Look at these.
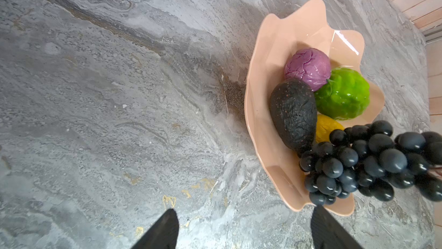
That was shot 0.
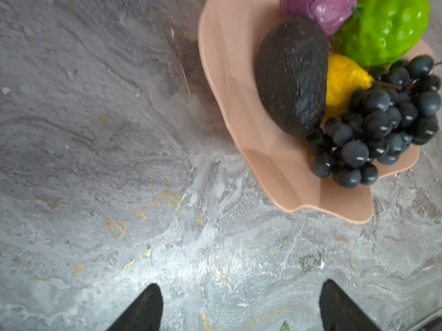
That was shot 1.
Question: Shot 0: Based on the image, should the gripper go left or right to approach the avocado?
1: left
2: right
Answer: 2

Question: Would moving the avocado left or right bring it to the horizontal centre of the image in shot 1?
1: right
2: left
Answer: 2

